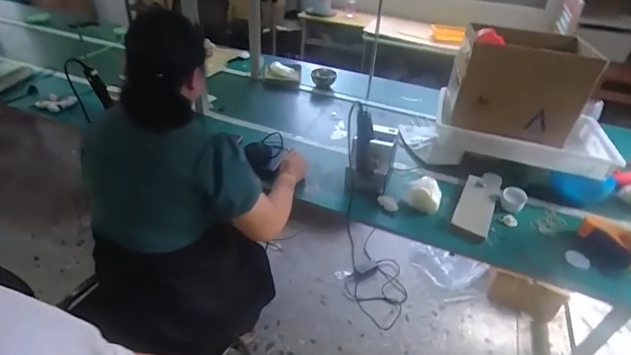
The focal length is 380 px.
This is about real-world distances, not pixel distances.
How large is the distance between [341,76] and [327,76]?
6.8 cm

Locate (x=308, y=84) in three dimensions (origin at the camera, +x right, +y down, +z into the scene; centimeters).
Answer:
(-3.5, -48.2, 195.5)

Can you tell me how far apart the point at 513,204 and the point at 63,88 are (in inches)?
83.20

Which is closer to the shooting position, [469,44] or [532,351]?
[469,44]

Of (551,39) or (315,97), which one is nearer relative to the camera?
(551,39)

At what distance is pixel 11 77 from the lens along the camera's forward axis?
2.20m

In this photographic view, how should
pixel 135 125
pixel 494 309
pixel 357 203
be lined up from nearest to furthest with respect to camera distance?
1. pixel 135 125
2. pixel 357 203
3. pixel 494 309

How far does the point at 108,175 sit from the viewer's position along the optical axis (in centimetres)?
106.2

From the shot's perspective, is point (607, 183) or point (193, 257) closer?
point (193, 257)

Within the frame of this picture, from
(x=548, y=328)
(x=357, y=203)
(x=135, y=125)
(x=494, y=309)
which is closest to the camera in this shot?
(x=135, y=125)

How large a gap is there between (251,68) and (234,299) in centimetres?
144.7

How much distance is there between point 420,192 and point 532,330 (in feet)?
3.64

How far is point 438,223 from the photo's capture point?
3.588 feet

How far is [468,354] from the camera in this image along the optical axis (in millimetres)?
1613

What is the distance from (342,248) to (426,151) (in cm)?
88.5

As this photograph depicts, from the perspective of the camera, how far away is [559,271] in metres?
1.00

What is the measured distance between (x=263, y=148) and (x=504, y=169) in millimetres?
846

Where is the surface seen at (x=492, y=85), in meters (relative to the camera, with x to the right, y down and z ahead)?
(0.576, -0.300, 1.235)

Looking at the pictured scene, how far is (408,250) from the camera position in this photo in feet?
6.72

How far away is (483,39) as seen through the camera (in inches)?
43.54

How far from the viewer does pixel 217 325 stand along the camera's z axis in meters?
1.09

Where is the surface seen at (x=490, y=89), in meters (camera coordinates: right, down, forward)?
(0.578, -0.289, 1.251)

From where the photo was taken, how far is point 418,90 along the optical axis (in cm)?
192.5
